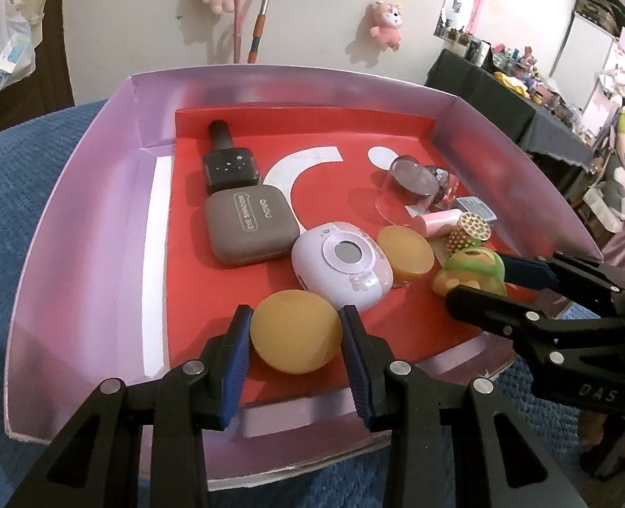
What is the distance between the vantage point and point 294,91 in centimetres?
20.1

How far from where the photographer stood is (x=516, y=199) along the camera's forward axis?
0.209 metres

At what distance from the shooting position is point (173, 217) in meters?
0.160

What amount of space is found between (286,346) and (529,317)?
0.107 metres

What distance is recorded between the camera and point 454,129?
0.850 feet

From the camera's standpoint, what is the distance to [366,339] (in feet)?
0.311

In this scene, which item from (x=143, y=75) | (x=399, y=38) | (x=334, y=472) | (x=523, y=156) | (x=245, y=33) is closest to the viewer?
(x=334, y=472)

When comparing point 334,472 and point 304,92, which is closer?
point 334,472

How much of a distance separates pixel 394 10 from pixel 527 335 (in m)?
1.369

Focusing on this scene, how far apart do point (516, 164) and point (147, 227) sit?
29.8cm

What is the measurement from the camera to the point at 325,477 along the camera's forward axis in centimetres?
9.4

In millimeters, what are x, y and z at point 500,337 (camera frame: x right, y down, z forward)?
(124, 56, 151)

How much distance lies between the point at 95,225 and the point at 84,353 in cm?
6.6

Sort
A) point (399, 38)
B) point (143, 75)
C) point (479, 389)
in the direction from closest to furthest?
point (479, 389)
point (143, 75)
point (399, 38)

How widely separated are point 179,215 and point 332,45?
1276 millimetres

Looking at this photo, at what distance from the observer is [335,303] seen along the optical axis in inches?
4.93

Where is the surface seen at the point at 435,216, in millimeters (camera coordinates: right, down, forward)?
(83, -24, 178)

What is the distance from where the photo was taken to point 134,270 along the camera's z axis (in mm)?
133

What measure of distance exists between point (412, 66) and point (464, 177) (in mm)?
1358

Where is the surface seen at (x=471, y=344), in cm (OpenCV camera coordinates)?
(9.6, 5.5, 14.6)

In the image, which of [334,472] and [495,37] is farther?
[495,37]

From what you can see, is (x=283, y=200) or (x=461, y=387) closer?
(x=461, y=387)

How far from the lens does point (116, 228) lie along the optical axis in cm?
14.0
